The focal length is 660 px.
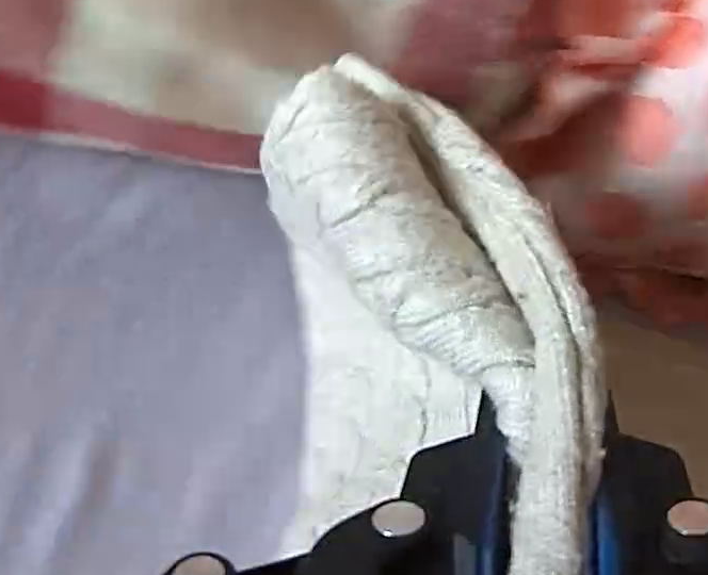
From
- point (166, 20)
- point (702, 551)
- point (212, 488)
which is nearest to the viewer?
point (702, 551)

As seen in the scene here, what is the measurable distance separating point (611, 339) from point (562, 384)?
8.44 inches

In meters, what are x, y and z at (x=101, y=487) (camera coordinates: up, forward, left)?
(-0.059, 0.182, 0.080)

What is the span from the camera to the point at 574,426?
0.092 metres

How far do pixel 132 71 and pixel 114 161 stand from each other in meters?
0.050

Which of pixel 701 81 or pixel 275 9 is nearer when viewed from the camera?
pixel 275 9

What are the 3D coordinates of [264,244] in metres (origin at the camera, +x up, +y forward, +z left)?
(0.015, 0.238, 0.033)

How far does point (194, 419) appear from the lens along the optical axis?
20.4cm

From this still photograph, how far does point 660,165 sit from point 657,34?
5.4cm

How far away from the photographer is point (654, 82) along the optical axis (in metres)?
0.229

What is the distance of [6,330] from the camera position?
184 mm

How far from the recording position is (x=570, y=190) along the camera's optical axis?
0.870 ft

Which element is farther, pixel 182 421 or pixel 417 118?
pixel 182 421

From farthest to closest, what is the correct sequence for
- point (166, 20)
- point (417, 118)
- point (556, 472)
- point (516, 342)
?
point (166, 20) > point (417, 118) > point (516, 342) > point (556, 472)

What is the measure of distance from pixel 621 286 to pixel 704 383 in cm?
7.3

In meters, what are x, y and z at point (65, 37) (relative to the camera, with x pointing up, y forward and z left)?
(0.068, 0.169, 0.089)

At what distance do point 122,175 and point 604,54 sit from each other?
18.0cm

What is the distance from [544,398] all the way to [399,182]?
0.181 ft

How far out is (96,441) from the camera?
0.187 metres

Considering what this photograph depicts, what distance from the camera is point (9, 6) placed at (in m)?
0.157

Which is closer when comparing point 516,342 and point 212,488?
point 516,342

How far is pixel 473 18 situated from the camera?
0.184 metres

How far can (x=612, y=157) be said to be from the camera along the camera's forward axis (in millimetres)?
249
